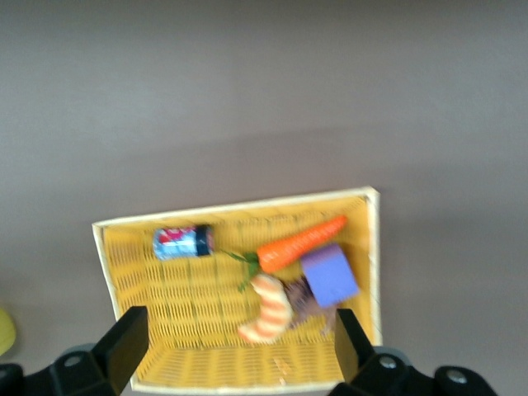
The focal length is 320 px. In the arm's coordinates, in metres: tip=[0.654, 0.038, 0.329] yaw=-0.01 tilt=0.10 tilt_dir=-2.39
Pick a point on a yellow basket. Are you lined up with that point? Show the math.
Yellow basket: at (190, 331)
Going straight down, the gripper lands at: (270, 207)
Offset right in the picture ≈ -0.140 m
Offset up in the picture ≈ -0.227 m
Picture right, in the arm's axes = (cos(yaw), sin(yaw)) = (cos(-0.01), sin(-0.01)) = (1.000, -0.010)
Picture up, in the arm's axes = (-sin(yaw), cos(yaw)) = (0.010, 1.000)
Move = offset right × picture right + offset up × picture up = -0.140 × (1.000, -0.010) + (-0.227) × (0.010, 1.000) = (-0.142, -0.226) m
Goal = tip + move = (0.654, 0.038) + (-0.142, -0.226) = (0.512, -0.188) m
Distance to move = √((-0.142)² + (-0.226)²) = 0.267 m
Lined up (within 0.02 m)? 0.267 ≥ 0.02, so no
